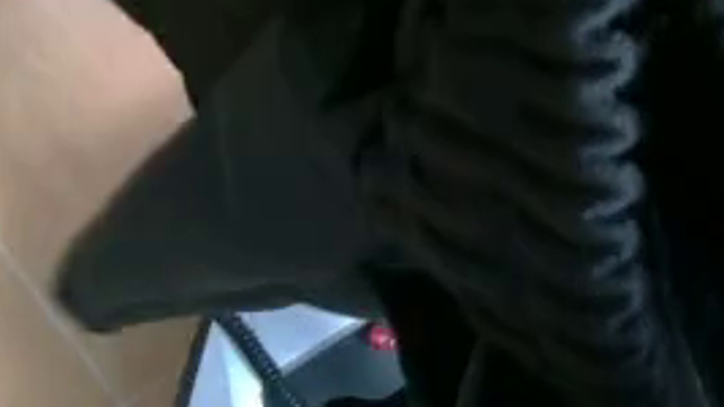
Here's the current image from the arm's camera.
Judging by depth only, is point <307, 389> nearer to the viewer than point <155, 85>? Yes
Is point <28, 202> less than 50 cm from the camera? No
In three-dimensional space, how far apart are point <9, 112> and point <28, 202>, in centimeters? 10.6 cm
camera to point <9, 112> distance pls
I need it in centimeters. 113.8 cm
